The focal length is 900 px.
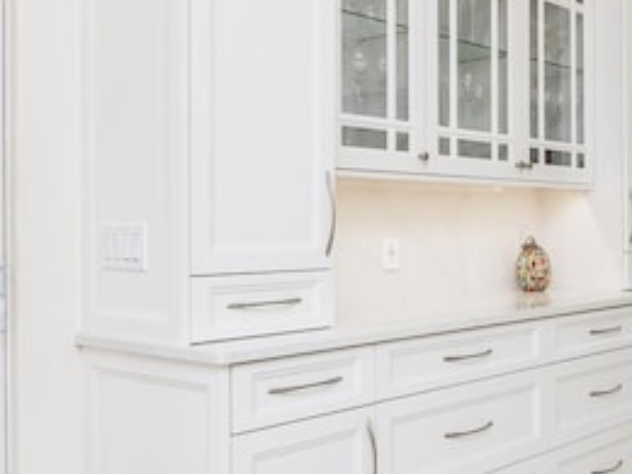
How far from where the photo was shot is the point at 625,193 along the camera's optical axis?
11.8ft

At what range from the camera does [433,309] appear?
3184 millimetres

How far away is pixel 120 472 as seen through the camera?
2.52 m

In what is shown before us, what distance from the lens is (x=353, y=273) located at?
126 inches

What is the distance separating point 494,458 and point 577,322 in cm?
63

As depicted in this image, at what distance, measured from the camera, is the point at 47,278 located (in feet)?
8.57

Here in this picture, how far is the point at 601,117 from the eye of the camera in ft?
11.9

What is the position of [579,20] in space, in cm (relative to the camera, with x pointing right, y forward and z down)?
(108, 357, -89)

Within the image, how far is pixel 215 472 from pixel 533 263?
1825 mm

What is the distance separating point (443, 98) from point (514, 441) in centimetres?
117

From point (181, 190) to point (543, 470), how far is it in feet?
5.24

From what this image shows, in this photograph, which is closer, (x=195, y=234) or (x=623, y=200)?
(x=195, y=234)

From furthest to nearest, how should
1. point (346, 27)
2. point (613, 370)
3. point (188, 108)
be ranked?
1. point (613, 370)
2. point (346, 27)
3. point (188, 108)

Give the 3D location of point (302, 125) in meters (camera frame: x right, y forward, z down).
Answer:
(-0.03, 2.48, -0.30)

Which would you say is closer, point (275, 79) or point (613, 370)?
point (275, 79)

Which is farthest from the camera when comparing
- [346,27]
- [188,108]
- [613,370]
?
[613,370]

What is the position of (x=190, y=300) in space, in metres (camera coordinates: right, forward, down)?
(-0.29, 2.27, 0.15)

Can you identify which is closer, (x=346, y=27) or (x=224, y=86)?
(x=224, y=86)

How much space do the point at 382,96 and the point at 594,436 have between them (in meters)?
1.49

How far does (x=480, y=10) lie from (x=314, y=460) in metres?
1.68

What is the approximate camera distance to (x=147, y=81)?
7.89 ft

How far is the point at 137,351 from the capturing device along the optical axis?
7.90 feet

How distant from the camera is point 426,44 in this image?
2948 mm
